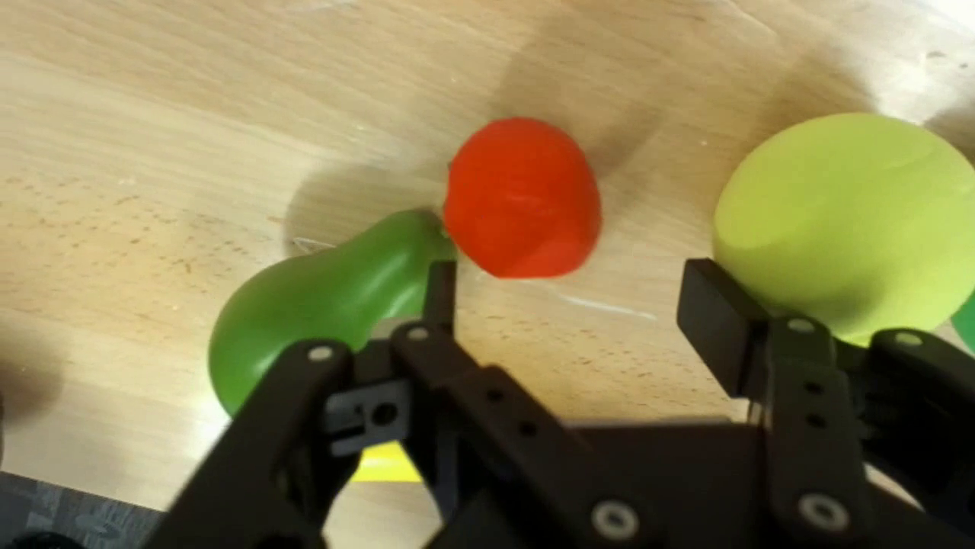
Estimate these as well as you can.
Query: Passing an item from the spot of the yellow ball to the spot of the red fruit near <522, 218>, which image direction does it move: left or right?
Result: Left.
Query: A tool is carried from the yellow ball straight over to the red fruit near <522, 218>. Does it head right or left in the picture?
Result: Left.
